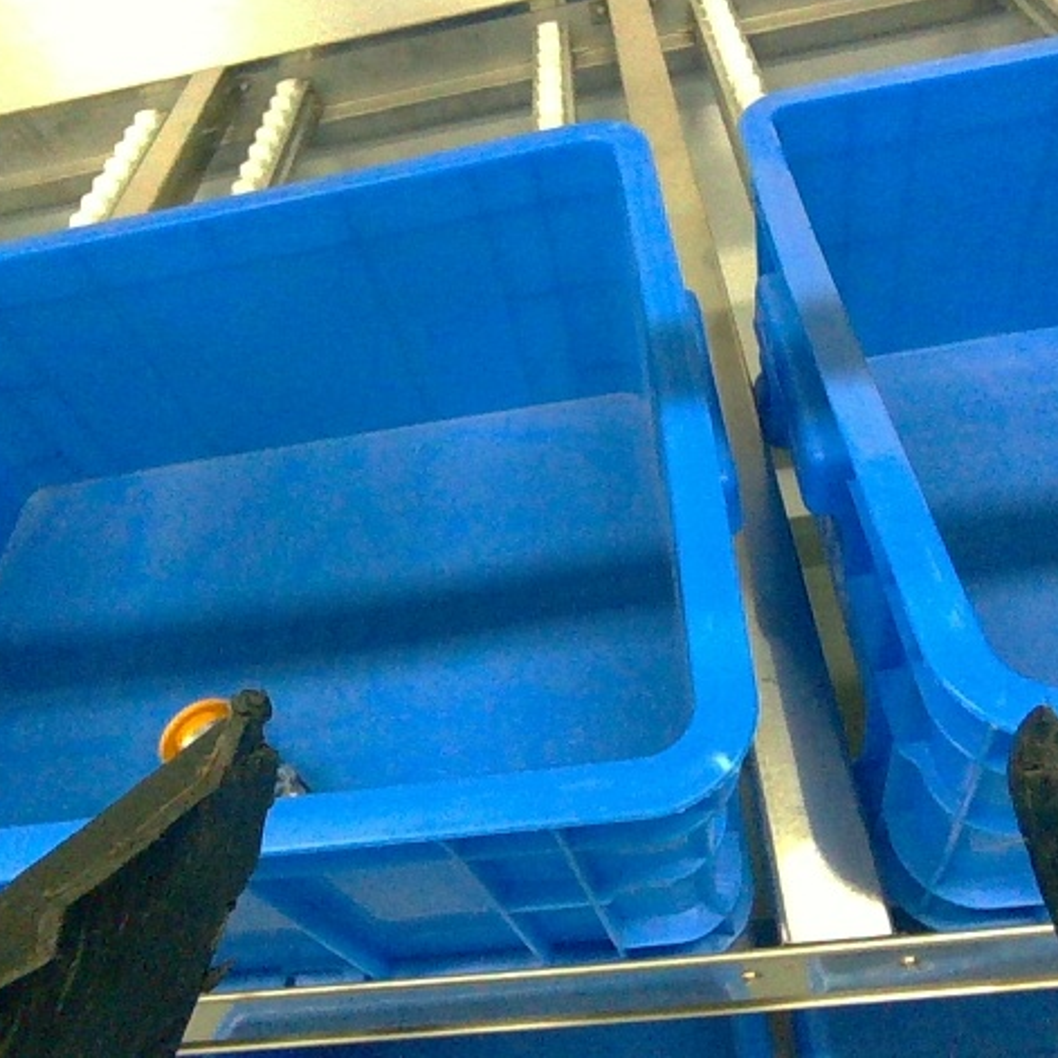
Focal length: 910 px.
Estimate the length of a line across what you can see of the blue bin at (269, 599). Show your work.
Real size ≈ 34.5 cm
Opposite edges: (236, 198), (301, 982)
Apparent size = √((301 − 236)² + (982 − 198)²) = 787 px
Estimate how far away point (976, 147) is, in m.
0.416
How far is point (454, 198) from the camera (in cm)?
42.3
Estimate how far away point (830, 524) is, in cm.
32.6
